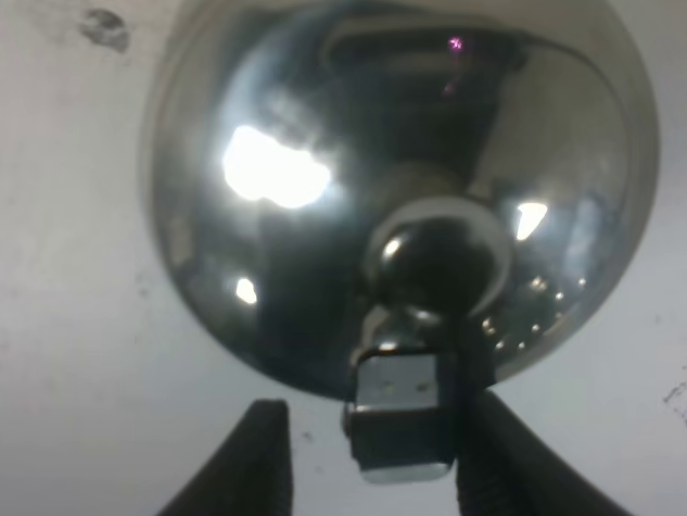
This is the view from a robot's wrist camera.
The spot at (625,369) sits 21 cm from the camera.
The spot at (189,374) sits 21 cm from the camera.
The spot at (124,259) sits 20 cm from the camera.
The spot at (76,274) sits 20 cm from the camera.
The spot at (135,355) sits 21 cm from the camera.
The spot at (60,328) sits 20 cm from the camera.
